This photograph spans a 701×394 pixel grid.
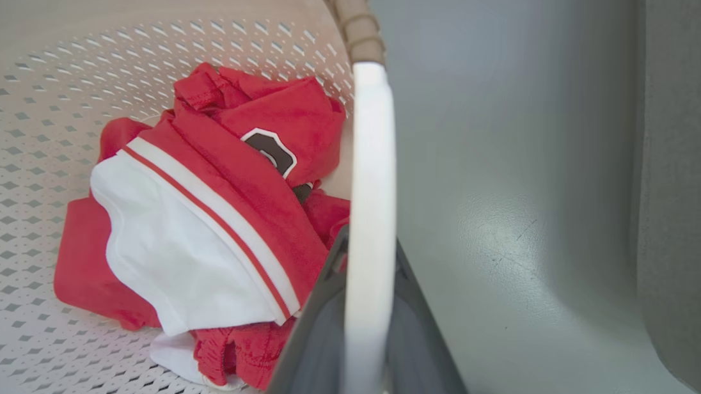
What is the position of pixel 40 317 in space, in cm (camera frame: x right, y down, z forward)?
(-21.6, 8.4, 20.7)

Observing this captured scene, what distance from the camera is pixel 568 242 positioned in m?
0.323

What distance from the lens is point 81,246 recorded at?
0.205m

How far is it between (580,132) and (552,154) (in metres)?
0.036

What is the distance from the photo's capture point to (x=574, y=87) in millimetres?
340

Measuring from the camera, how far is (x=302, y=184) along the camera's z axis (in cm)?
19.8

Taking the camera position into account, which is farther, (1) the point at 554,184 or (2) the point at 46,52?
(1) the point at 554,184

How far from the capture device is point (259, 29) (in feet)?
0.496

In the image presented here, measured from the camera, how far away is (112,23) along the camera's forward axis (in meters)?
0.164

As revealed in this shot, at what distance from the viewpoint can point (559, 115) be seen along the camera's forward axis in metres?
0.341

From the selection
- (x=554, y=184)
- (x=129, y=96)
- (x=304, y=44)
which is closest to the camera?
(x=304, y=44)

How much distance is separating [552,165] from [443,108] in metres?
0.136

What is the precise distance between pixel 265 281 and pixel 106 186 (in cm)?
11.1

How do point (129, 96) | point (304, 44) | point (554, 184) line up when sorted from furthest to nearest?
1. point (554, 184)
2. point (129, 96)
3. point (304, 44)

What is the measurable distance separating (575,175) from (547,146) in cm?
4.3

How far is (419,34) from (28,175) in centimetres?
41.1

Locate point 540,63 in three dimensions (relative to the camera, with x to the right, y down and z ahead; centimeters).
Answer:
(21.6, -15.2, 35.4)

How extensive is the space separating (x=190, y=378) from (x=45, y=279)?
137 millimetres

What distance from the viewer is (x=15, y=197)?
20.8cm

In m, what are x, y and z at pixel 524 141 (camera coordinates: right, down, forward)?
(0.195, -0.063, 0.350)

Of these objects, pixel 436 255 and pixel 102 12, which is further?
pixel 436 255

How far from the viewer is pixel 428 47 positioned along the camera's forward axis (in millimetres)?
391
